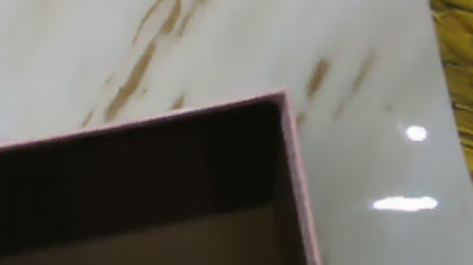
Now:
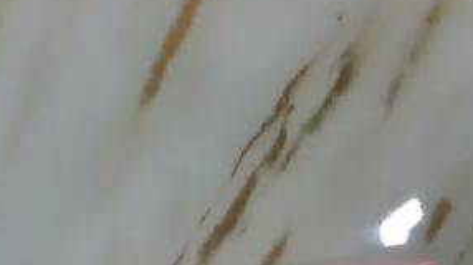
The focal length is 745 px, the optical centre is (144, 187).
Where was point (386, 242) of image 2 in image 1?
hidden
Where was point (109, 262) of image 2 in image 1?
[23, 122]
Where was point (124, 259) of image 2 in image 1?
[37, 119]
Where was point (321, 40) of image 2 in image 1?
out of view
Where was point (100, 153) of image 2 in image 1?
[12, 24]
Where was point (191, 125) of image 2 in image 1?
out of view
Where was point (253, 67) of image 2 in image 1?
out of view
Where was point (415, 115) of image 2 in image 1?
out of view
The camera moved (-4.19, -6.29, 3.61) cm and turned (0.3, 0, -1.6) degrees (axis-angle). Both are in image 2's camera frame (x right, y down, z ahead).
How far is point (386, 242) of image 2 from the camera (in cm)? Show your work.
Same point in image 1: hidden, so can't triangulate
Depth: about 32.5 cm
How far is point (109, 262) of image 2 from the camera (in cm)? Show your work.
Same point in image 1: (23, 122)
Lens distortion: small
Without the rotation = (23, 122) rotated by (-0.3, 0, 1.6) degrees = (25, 123)
Disparity in y = 123 - 262 = -139 px
Pixels from centre = 123 - 187 = -64 px
Depth = (focal length * move down - pixels from centre * move ahead) / disparity = (745 * (-6.29) - (-64) * 3.61) / (-139) = (-4686.05 - (-231.04)) / (-139) = -4455.01 / (-139) = 32.1 cm
